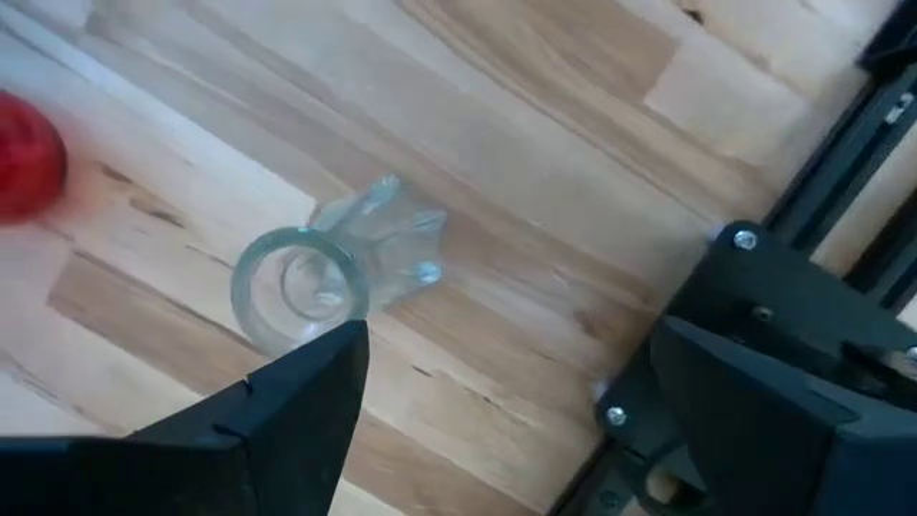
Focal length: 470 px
Q: Would moving the gripper 6 centimetres in its pointing direction leave it still before the red vase at 33,156?
A. No B. Yes
A: B
Q: How much should the hand move in the plane perpendicular to the gripper's axis to point right at the red vase at 33,156?
A. 22 centimetres left, 2 centimetres up B. 22 centimetres left, 2 centimetres down C. 22 centimetres right, 2 centimetres down D. 22 centimetres right, 2 centimetres up
A: A
